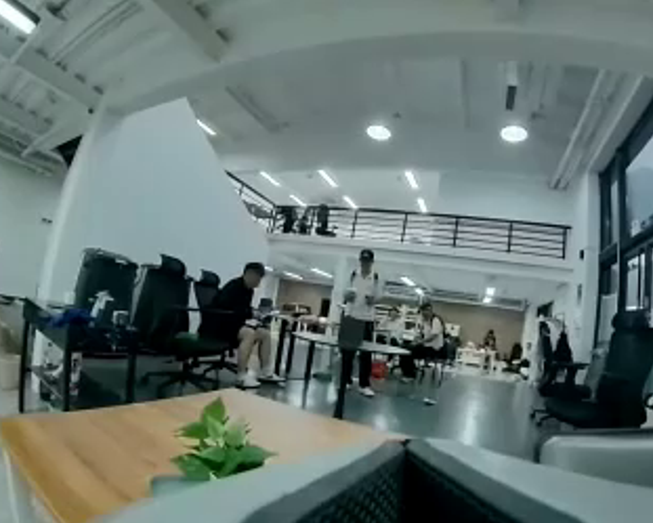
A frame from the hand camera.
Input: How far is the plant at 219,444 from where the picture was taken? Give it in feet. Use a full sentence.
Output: Judging by eye, the plant at 219,444 is 1.8 ft from the camera.
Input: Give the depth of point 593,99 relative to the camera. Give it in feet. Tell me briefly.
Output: Looking through the camera, point 593,99 is about 11.5 ft away.
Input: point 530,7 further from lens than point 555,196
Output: no
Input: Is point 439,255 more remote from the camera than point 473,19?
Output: yes
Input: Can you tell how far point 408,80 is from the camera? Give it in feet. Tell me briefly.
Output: The depth at point 408,80 is 17.4 ft.
